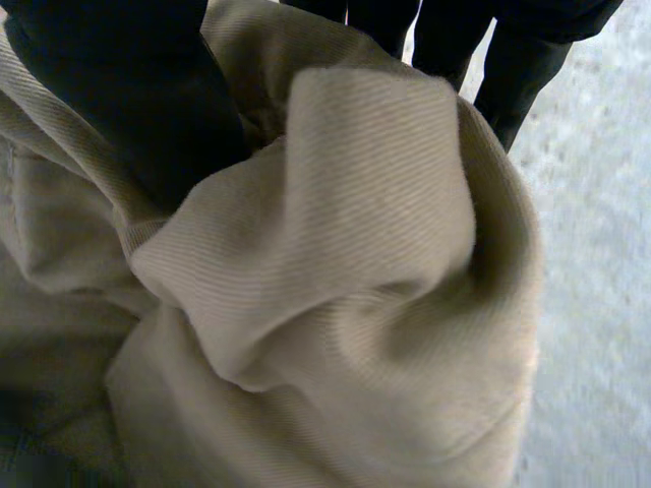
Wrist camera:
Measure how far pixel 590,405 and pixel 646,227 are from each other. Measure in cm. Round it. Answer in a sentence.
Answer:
My estimate is 24 centimetres.
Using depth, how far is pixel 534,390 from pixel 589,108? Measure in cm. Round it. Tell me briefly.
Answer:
39 centimetres or so.
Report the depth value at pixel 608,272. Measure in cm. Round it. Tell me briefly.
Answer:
Looks like 51 centimetres.
